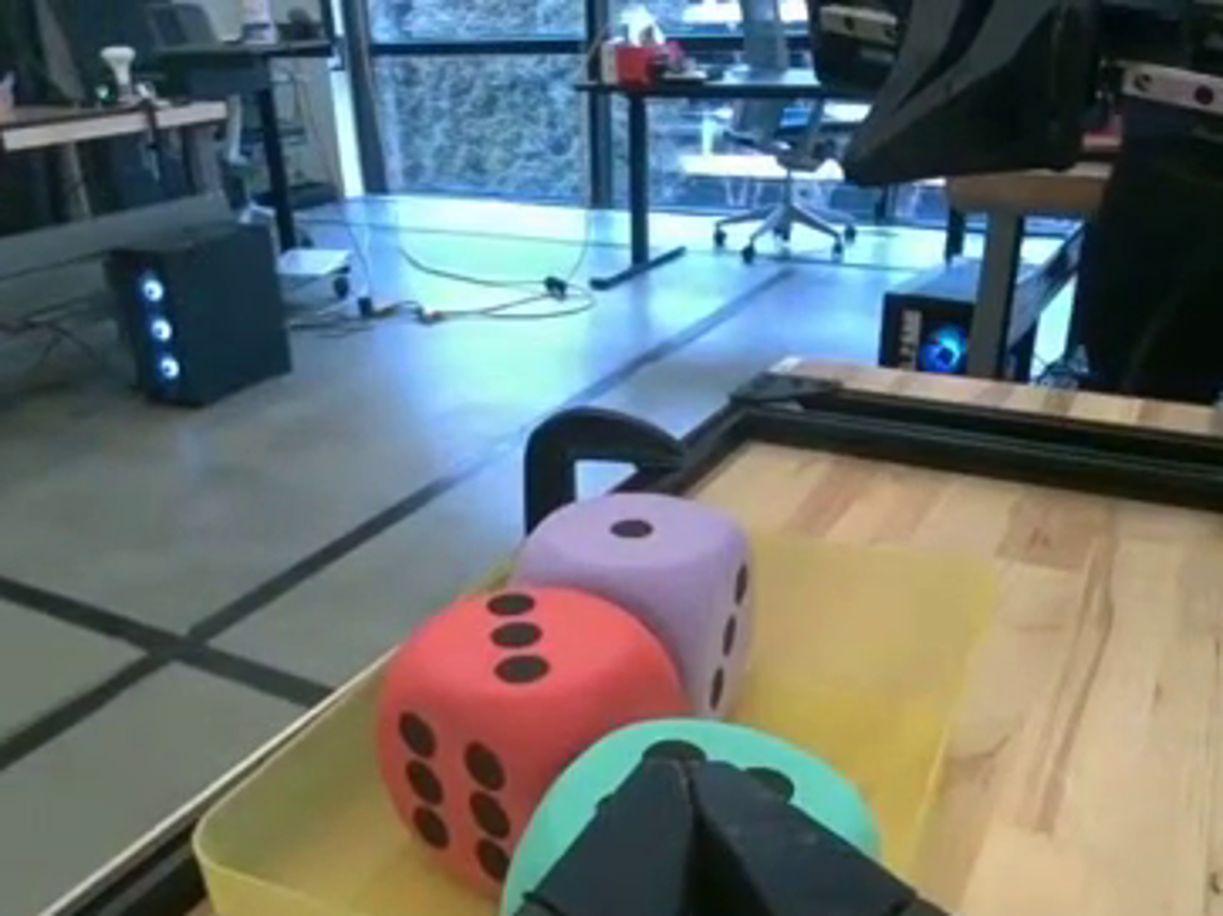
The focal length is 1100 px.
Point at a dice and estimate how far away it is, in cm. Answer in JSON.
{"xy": [636, 549], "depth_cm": 41.2}
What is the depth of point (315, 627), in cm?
226.9
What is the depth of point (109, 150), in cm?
356.1
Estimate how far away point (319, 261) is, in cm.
468.8
